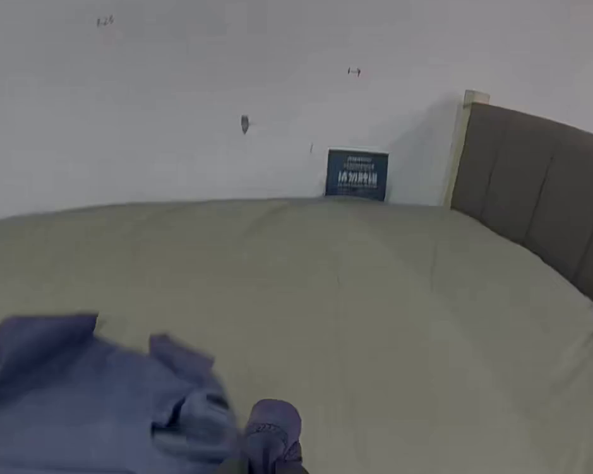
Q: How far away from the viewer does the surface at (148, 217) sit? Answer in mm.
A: 739 millimeters
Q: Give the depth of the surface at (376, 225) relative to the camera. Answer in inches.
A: 30.2 inches
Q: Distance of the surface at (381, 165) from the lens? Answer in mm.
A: 1000 millimeters
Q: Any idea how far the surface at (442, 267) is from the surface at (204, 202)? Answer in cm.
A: 55.5 centimeters
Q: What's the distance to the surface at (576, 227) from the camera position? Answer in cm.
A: 54.6 centimeters
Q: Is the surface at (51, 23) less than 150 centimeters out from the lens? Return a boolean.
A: true
